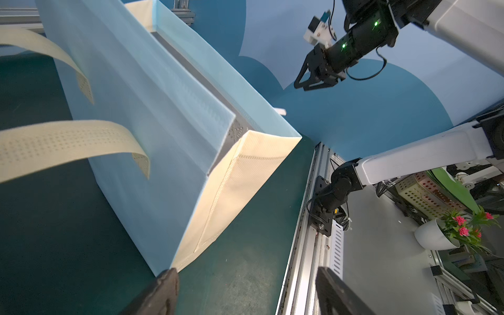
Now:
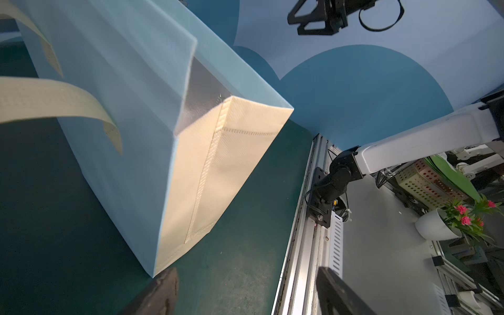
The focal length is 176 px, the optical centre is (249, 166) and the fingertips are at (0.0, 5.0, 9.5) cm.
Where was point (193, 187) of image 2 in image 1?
[208, 205]
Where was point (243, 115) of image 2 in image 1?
[257, 144]
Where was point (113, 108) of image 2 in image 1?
[146, 141]
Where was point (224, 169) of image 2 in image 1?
[235, 188]
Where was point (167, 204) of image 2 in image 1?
[189, 225]
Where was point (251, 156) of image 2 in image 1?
[261, 176]
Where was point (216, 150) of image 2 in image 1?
[231, 172]
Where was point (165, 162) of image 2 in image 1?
[194, 195]
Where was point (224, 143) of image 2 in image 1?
[238, 167]
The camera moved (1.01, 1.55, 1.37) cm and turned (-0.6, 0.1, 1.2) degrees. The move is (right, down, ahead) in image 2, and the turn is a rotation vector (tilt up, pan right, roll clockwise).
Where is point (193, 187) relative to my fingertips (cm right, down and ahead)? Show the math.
Match in image 1: (208, 205)
Lens distortion: small
Without the rotation = (208, 205) rotated by (0.6, -0.1, -1.2) degrees = (209, 204)
Disparity in y = 204 - 187 = 17 px
Pixels from centre = 204 - 166 = 38 px
Depth = (focal length * move down - pixels from centre * move ahead) / disparity = (176 * 1.55 - 38 * 1.37) / 17 = (272.8 - 52.06) / 17 = 220.74 / 17 = 13.0 cm
Right of the camera ~ -4.1 cm
Down from the camera ~ 1.4 cm
Offset = (right, down, depth) - fingertips = (-4.1, 1.4, 13.0) - (0.0, 5.0, 9.5) = (-4.1, -3.6, 3.5) cm
If I closed now, would that point be between the fingertips? no
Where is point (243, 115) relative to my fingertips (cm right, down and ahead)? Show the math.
Match in image 1: (257, 144)
Lens distortion: small
Without the rotation = (257, 144) rotated by (0.6, -0.1, -1.2) degrees = (256, 142)
Disparity in y = 142 - 115 = 27 px
Pixels from centre = 142 - 166 = -24 px
Depth = (focal length * move down - pixels from centre * move ahead) / disparity = (176 * 1.55 - (-24) * 1.37) / 27 = (272.8 - (-32.88)) / 27 = 305.68 / 27 = 11.3 cm
Right of the camera ~ -0.3 cm
Down from the camera ~ -3.1 cm
Offset = (right, down, depth) - fingertips = (-0.3, -3.1, 11.3) - (0.0, 5.0, 9.5) = (-0.3, -8.1, 1.8) cm
If I closed now, would that point be between the fingertips? no
